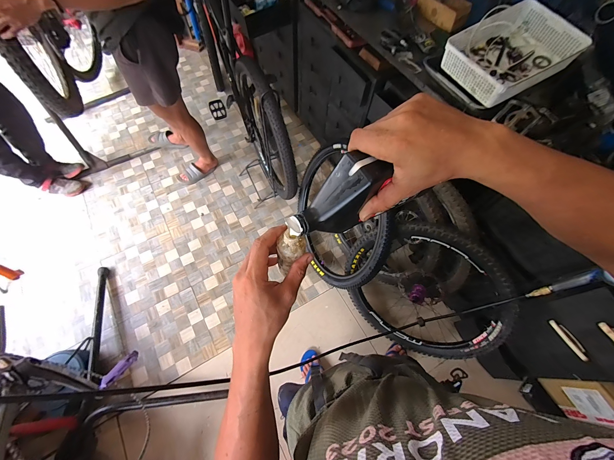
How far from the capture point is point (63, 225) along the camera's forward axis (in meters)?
1.606

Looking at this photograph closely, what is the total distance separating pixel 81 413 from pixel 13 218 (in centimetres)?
124.0

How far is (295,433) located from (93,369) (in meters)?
1.213

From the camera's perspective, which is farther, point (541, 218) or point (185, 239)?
point (185, 239)

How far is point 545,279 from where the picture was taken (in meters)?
0.908

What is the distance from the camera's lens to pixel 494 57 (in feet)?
2.885

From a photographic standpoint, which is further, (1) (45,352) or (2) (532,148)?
(1) (45,352)

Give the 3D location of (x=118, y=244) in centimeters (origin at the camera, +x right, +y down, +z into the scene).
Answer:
(-110.6, 8.6, 154.5)

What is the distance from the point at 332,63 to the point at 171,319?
1581 mm

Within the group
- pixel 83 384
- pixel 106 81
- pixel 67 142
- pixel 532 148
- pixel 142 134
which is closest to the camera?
pixel 532 148

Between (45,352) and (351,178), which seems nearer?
(351,178)

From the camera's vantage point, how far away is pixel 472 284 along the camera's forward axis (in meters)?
1.075

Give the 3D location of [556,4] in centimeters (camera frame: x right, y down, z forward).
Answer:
(81.7, -73.9, 86.2)

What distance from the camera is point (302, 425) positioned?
47.3 cm

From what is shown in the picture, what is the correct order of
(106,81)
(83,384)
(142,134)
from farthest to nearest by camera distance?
1. (106,81)
2. (142,134)
3. (83,384)

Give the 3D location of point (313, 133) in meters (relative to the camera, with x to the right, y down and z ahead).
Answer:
(0.050, -0.741, 2.014)

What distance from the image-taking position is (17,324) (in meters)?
1.346

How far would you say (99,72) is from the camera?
2126mm

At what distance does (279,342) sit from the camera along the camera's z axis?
1365 mm

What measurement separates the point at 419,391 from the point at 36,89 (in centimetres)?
138.0

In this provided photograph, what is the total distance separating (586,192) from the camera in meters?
0.264

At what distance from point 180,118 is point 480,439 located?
1.538 m

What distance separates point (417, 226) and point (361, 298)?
51.9cm
